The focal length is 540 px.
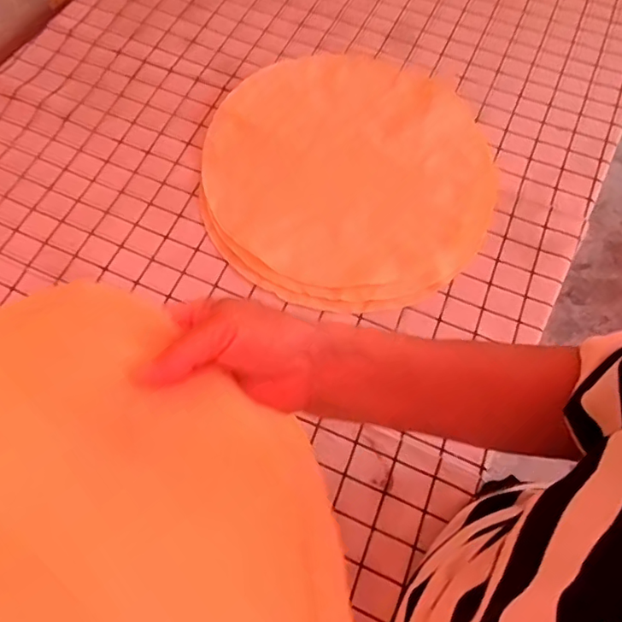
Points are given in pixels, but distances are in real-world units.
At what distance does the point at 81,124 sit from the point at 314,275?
37.8 cm

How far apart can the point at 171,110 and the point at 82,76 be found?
0.14 meters

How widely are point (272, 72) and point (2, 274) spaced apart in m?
0.42

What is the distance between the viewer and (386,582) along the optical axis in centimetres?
48.8

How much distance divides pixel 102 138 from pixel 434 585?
25.03 inches

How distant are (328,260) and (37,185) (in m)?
0.37

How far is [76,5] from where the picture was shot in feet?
2.60

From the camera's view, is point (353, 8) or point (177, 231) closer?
point (177, 231)

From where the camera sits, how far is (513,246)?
2.109 feet

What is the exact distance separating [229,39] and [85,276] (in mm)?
410

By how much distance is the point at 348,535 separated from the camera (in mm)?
502

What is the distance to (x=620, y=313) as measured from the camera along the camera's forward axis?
4.650 ft

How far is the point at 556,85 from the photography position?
753mm

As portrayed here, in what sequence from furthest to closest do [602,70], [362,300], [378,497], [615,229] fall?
[615,229] → [602,70] → [362,300] → [378,497]

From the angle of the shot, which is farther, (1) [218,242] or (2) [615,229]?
(2) [615,229]

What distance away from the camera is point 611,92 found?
74.8cm

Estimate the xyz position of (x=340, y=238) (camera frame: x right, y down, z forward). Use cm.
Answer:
(3.5, -8.5, 63.2)

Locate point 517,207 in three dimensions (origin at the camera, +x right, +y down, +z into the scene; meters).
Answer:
(0.258, -0.130, 0.670)

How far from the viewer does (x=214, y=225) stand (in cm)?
64.0

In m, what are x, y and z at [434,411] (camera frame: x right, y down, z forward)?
(0.078, 0.064, 0.340)

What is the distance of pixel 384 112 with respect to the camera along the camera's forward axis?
28.18 inches

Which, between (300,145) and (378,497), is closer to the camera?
(378,497)

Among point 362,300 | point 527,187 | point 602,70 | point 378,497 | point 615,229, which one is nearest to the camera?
point 378,497
